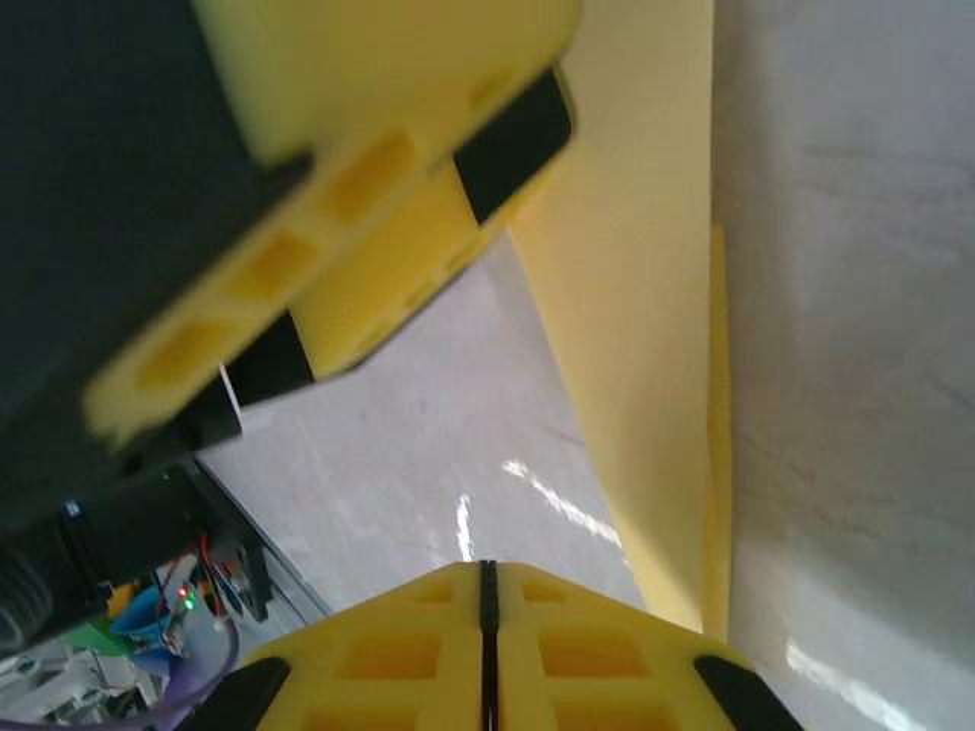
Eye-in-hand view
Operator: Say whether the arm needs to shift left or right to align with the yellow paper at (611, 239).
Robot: right
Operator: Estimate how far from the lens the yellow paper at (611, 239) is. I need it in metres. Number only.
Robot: 0.100
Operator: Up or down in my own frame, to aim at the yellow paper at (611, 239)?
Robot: up
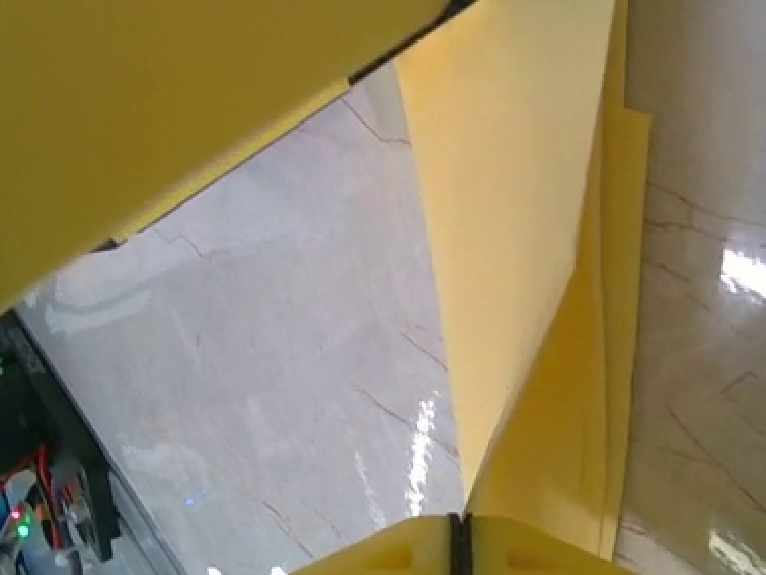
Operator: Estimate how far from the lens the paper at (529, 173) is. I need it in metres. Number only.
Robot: 0.092
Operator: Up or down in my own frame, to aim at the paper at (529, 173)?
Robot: up
